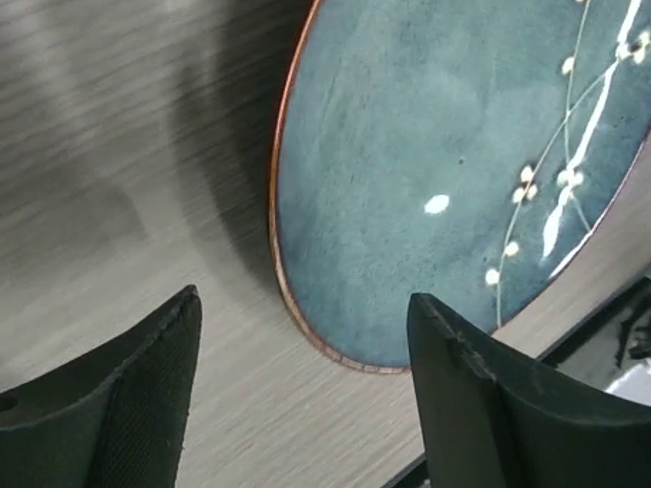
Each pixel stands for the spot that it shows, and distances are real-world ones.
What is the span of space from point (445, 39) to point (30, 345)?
0.162m

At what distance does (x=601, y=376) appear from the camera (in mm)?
483

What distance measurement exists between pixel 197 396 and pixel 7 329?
0.078 meters

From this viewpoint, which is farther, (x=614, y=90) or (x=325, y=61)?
(x=614, y=90)

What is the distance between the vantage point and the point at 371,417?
0.972 feet

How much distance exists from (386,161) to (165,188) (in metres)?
0.078

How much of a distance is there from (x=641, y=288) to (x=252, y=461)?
353 mm

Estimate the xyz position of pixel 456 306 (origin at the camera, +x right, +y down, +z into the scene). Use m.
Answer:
(0.059, 0.028, 0.254)

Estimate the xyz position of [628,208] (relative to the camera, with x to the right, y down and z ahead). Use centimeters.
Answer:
(20.0, -2.4, 36.7)

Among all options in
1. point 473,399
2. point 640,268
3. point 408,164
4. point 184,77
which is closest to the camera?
point 473,399

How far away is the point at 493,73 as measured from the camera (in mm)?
211

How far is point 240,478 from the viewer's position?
25.3 centimetres

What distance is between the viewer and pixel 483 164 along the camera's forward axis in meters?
0.232

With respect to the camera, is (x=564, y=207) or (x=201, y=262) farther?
(x=564, y=207)

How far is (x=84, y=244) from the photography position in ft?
0.508

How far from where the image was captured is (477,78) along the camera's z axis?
20.6cm

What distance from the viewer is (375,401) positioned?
0.956 ft

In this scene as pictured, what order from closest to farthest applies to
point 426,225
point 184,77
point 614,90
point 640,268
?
point 184,77 → point 426,225 → point 614,90 → point 640,268

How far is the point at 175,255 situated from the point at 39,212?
0.142ft

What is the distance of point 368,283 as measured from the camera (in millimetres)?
216

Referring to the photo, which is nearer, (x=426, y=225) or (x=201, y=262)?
(x=201, y=262)

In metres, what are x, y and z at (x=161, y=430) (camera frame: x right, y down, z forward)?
(-0.030, 0.035, 0.104)

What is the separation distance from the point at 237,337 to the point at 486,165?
124mm
